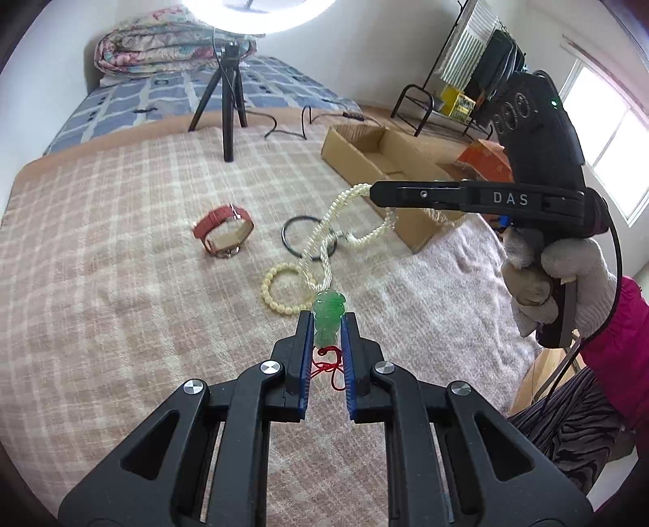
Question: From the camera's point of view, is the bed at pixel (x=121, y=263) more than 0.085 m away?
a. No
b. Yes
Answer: b.

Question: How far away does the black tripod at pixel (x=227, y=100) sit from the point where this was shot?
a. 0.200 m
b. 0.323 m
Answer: b.

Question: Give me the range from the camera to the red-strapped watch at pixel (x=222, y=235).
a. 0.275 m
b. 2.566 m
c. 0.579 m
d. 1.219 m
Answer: a.

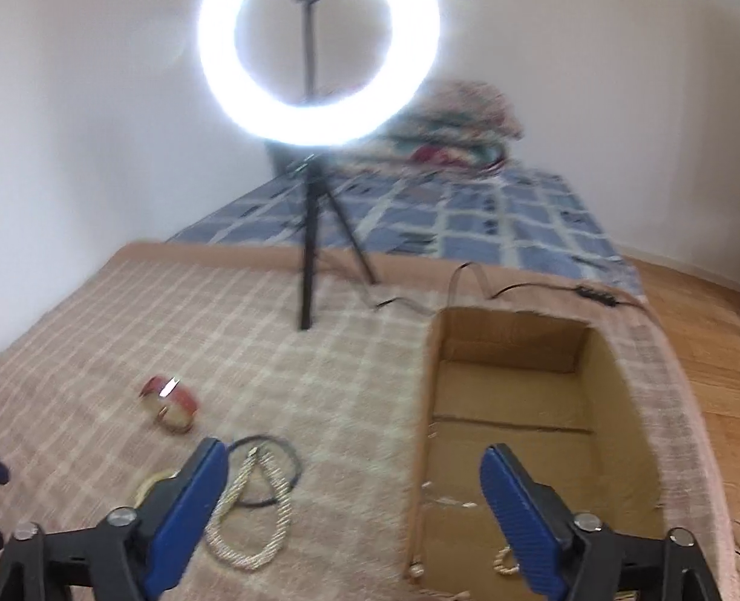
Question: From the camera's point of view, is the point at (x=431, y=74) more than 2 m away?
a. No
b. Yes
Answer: a.

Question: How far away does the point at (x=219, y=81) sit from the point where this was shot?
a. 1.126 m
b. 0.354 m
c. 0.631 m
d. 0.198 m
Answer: b.

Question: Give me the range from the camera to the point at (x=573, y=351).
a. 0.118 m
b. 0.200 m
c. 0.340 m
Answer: c.

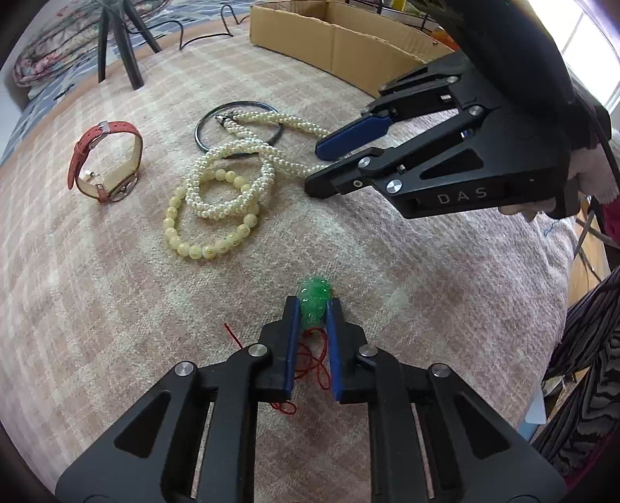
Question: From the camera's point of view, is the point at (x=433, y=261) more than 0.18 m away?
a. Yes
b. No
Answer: b.

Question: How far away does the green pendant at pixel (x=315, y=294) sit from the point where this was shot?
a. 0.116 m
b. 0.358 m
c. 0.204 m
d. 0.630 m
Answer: a.

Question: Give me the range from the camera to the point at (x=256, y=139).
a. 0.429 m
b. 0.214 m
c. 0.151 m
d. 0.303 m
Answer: c.

